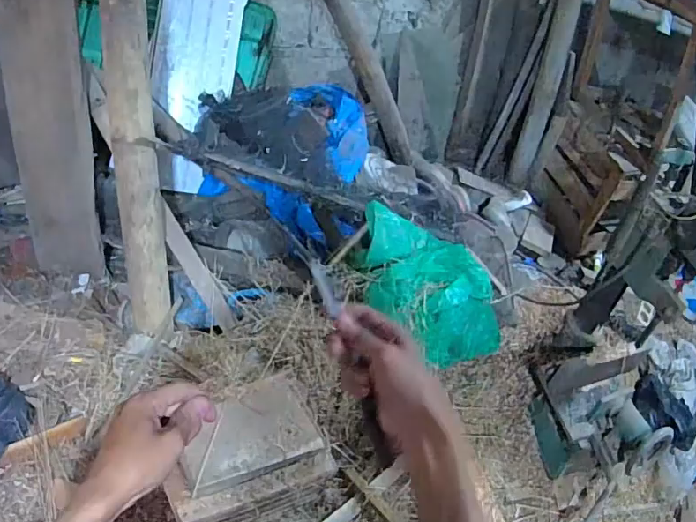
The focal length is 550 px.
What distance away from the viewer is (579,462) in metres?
1.035

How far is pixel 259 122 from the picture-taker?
1175mm

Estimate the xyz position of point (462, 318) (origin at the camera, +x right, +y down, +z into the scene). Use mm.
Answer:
(243, 113, 1121)

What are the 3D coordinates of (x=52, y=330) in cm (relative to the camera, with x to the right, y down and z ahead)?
(-63.0, 14.9, 104.1)

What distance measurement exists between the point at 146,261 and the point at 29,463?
44.7cm

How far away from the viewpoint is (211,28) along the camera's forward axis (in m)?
1.243

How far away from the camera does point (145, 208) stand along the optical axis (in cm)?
94.3

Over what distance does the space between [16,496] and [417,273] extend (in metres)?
0.897

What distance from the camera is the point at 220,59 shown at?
1278mm

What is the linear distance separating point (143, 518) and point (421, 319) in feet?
2.132

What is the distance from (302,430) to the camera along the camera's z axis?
2.562 feet

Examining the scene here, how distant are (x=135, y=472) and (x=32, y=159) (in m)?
0.944

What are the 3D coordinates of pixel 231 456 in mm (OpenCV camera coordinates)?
(-157, 278, 726)

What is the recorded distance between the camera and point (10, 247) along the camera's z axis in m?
1.173

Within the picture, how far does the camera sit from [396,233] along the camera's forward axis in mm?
1126

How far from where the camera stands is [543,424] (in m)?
1.040

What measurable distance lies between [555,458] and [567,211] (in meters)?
0.959
